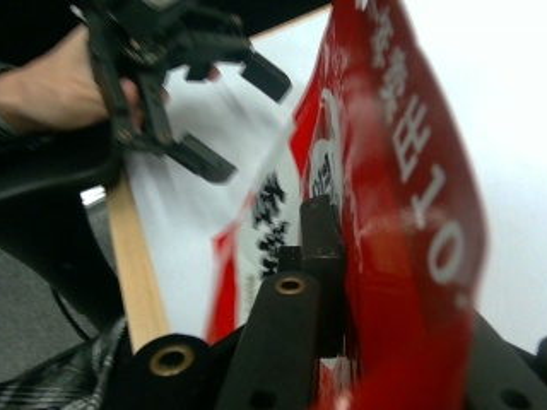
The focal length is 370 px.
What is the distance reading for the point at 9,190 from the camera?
1.024 ft

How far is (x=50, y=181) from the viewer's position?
0.310m

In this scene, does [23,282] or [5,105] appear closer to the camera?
[5,105]

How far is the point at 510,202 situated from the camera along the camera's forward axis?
9.42 inches

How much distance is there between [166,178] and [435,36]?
29.1 cm

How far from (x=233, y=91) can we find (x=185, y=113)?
5.1 cm

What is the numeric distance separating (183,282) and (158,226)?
56 mm

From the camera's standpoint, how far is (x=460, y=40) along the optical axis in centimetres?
34.5

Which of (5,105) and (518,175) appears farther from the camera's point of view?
(5,105)

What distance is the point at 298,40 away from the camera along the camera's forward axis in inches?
15.67

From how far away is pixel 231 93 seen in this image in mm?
366

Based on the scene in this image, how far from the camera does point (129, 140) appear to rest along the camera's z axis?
22.7cm

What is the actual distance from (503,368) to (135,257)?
0.268 metres

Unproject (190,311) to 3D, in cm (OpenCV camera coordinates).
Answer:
(-5.4, 7.0, 24.8)

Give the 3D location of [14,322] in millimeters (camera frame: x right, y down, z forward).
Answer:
(-806, 367, 1221)

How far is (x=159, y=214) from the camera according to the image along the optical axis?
0.985 ft

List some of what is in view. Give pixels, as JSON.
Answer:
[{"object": "red film", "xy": [394, 222]}]

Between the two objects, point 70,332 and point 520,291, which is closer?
point 520,291
